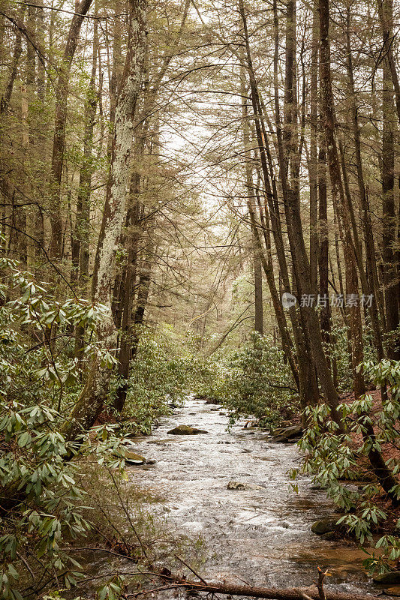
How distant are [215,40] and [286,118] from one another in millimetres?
2604

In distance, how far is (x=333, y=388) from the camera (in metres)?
7.96

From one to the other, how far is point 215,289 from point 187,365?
5.85 metres

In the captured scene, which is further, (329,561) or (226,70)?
(226,70)

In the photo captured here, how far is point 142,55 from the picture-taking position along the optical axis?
6.77 metres

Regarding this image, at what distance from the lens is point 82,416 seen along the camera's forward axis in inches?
222

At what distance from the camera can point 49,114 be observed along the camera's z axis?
481 inches

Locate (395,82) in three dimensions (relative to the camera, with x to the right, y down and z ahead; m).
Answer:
(5.27, -5.87, 11.98)

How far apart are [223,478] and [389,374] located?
5.45 metres

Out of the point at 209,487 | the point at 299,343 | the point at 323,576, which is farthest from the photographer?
the point at 299,343

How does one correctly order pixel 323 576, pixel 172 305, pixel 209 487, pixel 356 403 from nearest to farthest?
1. pixel 323 576
2. pixel 356 403
3. pixel 209 487
4. pixel 172 305

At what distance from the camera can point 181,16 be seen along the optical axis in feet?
35.8

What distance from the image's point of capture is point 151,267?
1488cm

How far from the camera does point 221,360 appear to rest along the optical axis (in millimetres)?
18172

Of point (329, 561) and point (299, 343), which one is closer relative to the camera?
point (329, 561)

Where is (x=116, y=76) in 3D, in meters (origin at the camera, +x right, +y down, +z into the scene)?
(-2.50, -6.69, 13.29)

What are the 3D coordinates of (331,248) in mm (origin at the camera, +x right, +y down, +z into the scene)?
(7753, -3035, 26172)

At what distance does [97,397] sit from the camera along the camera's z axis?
5.72m

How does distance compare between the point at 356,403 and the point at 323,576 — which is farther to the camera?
the point at 356,403

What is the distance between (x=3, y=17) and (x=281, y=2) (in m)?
6.39

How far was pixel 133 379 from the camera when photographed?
13984mm

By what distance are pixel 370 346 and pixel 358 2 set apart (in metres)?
10.2

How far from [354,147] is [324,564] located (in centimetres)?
1135
